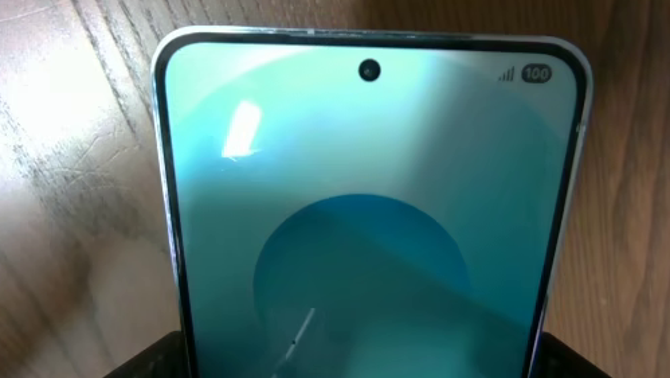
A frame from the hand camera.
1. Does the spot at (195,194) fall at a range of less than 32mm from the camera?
no
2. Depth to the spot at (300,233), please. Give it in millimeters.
79mm
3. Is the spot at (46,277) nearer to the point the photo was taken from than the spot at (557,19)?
no
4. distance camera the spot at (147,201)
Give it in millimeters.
179mm
